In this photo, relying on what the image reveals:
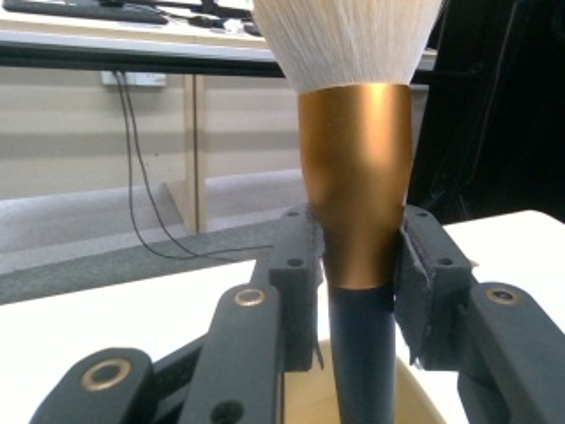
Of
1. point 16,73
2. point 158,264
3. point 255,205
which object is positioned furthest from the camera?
point 255,205

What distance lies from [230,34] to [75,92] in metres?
0.499

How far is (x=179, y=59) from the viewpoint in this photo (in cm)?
84.4

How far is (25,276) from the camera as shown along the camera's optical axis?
1.270 metres

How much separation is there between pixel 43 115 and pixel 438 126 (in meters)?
1.198

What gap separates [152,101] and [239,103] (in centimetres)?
28.7

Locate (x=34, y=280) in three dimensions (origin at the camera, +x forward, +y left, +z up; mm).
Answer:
(1264, 768, -212)

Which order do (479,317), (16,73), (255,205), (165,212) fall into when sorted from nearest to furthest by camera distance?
(479,317) → (16,73) → (165,212) → (255,205)

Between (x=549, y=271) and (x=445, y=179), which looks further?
(x=445, y=179)

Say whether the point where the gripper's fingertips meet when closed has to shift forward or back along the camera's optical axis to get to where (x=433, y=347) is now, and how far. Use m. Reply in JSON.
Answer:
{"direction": "back", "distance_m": 0.036}

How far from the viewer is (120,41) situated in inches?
37.64

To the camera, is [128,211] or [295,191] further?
[295,191]

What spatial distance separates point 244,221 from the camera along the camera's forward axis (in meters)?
1.644

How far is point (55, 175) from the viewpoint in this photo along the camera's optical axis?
121.1 centimetres

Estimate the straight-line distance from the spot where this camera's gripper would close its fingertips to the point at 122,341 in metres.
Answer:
0.248

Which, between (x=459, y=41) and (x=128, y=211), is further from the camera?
(x=128, y=211)

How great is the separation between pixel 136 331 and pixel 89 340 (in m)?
0.033

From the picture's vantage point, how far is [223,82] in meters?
1.301

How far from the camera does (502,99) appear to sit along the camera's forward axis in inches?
48.99

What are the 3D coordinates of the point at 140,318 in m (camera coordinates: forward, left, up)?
(0.320, 0.113, -0.086)

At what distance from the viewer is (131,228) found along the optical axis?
4.833ft

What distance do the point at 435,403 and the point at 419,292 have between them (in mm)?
83

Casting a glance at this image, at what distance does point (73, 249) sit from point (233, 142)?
0.663m

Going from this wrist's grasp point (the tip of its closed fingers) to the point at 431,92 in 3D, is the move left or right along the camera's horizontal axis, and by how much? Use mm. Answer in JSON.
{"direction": "right", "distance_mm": 458}

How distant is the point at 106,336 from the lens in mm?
302

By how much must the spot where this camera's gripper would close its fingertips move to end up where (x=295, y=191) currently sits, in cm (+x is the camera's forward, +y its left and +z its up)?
(158.7, -4.2, 9.7)

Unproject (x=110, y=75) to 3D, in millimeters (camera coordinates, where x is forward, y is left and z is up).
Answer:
(1128, 483, 387)
